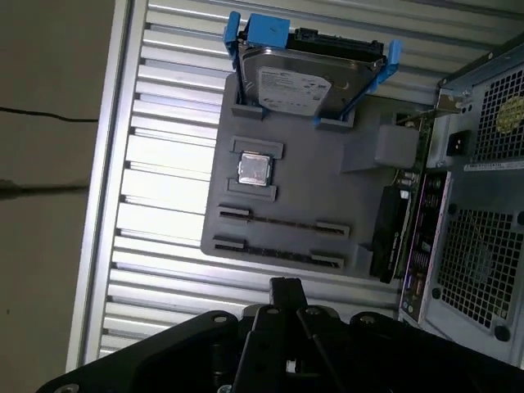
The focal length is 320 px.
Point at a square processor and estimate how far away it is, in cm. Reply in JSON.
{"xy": [254, 164], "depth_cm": 35.0}
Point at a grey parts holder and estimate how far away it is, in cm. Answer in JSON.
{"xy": [306, 221], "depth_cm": 36.4}
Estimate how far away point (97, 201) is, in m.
0.366
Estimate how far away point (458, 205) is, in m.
0.295
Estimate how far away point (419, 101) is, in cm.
36.8
